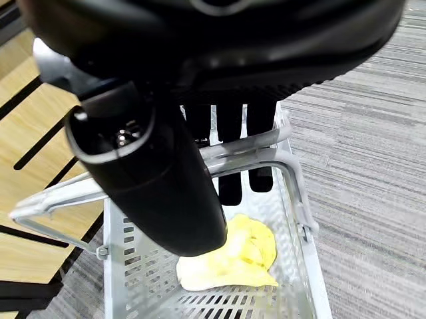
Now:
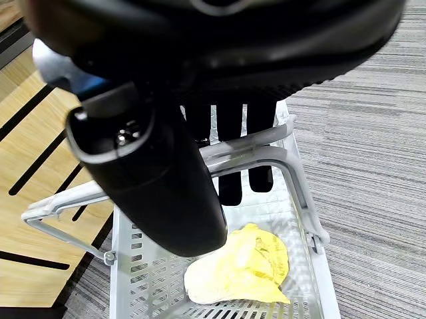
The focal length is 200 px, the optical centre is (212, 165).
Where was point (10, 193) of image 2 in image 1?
[16, 167]
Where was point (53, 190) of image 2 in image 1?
[59, 168]
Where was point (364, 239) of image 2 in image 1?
[365, 246]
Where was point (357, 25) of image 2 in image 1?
on the gripper
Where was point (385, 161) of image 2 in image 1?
[394, 171]
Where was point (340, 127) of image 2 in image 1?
[353, 131]
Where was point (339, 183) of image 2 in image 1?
[346, 188]
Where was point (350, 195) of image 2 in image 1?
[356, 201]
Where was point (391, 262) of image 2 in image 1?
[390, 270]
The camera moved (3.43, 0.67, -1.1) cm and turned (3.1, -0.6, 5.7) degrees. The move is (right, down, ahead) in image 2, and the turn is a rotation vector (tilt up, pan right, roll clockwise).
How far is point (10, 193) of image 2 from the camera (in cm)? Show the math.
In image 1: (16, 167)
Lens distortion: small
Corrected for the turn = (16, 167) rotated by (-3.1, 0.6, -5.7) degrees = (21, 197)
Shift in x = 21 - 10 = 11 px
Pixels from centre = 21 - 212 = -191 px
Depth = (focal length * move right - pixels from centre * move ahead) / shift = (200 * 3.43 - (-191) * (-1.1)) / 11 = (686 - 210.1) / 11 = 475.9 / 11 = 43.3 cm
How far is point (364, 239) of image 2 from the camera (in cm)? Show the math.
In image 1: (365, 246)
Lens distortion: small
Corrected for the turn = (365, 246) rotated by (-3.1, 0.6, -5.7) degrees = (380, 243)
Shift in x = 380 - 364 = 16 px
Pixels from centre = 380 - 212 = 168 px
Depth = (focal length * move right - pixels from centre * move ahead) / shift = (200 * 3.43 - 168 * (-1.1)) / 16 = (686 - (-184.8)) / 16 = 870.8 / 16 = 54.4 cm
